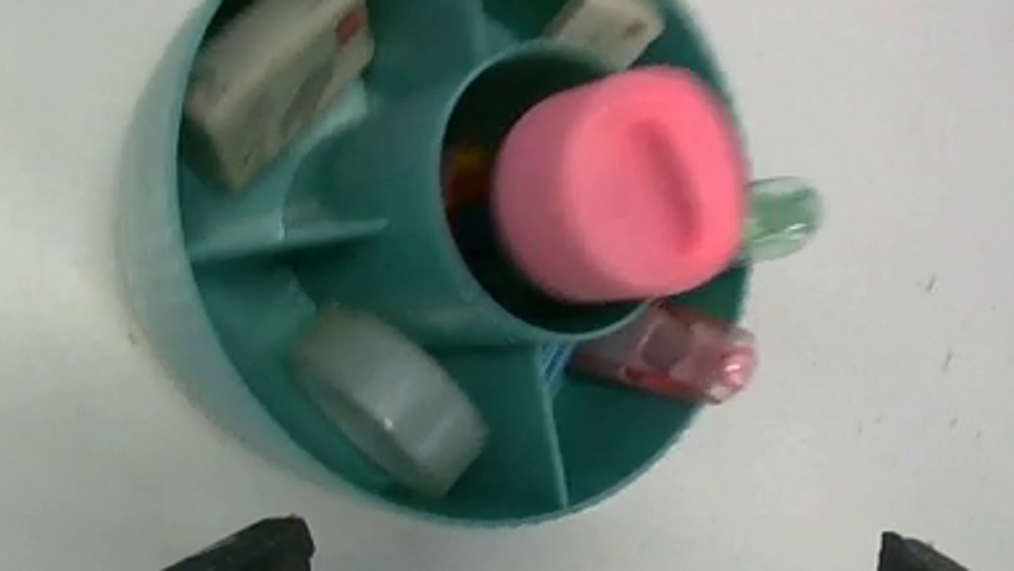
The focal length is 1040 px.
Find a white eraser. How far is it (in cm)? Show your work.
Location: (296, 48)
Endpoints: (232, 22), (317, 111)
Size in the image = √((317 - 232)² + (111 - 22)²) = 123 px
Actual size ≈ 3.1 cm
Depth = focal length × actual size / size in the image = 1040 × 3.1 / 123 = 26.2 cm
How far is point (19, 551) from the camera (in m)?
0.264
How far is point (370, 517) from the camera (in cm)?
31.9
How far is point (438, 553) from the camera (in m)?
0.333
